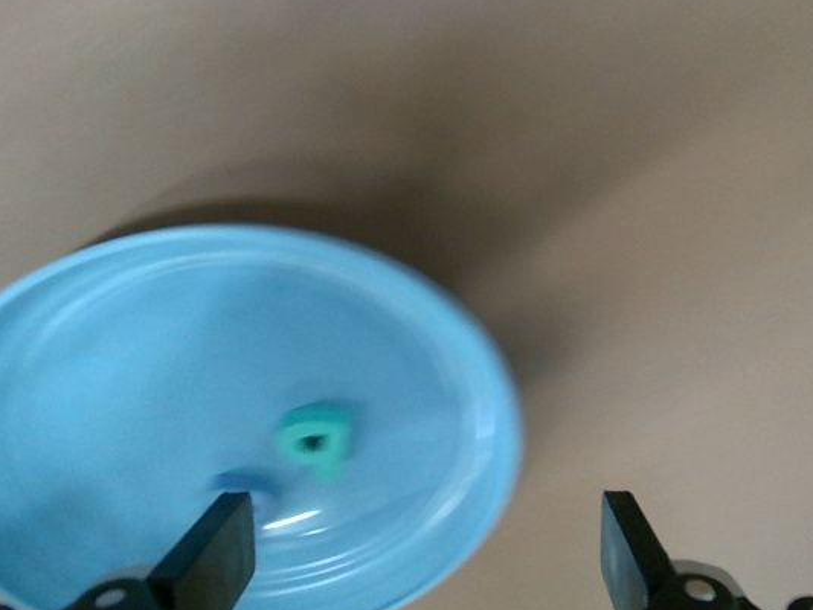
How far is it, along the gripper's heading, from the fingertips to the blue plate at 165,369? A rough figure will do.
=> 5 cm
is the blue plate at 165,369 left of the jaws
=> yes
